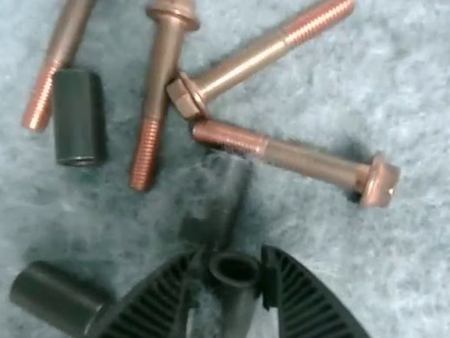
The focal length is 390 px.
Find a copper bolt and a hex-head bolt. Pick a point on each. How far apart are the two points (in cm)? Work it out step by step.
Copper bolt: pixel (68, 30), depth ~ 15.1 cm
Hex-head bolt: pixel (192, 94), depth ~ 13.9 cm
Gap in the image plane ~ 5.7 cm
Depth gap = 15.1 - 13.9 = 1.2 cm
Distance = sqrt(gap in the image plane**2 + depth gap**2) = sqrt(5.7**2 + 1.2**2) = 5.8 cm
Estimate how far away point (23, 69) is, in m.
0.163
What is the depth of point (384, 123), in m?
0.142
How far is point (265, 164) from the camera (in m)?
0.146
